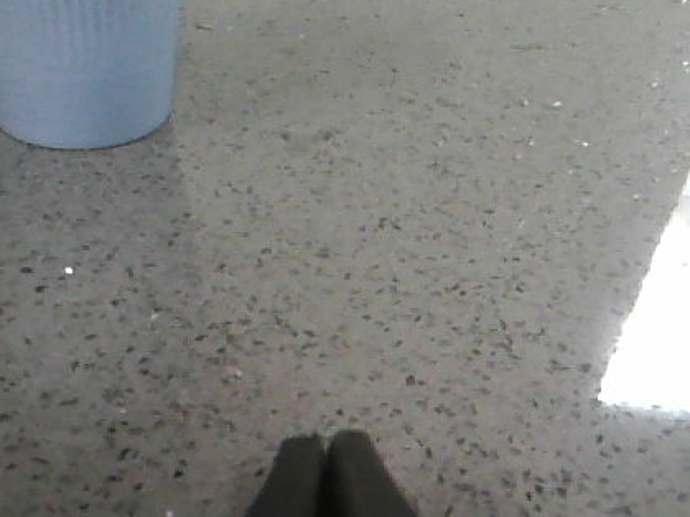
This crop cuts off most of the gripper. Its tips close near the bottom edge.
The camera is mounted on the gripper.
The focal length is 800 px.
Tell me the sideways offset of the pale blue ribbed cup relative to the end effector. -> Left: 0.071 metres
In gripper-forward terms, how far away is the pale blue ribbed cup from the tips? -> 0.129 metres
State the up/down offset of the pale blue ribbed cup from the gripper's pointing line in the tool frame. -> Up: 0.060 metres
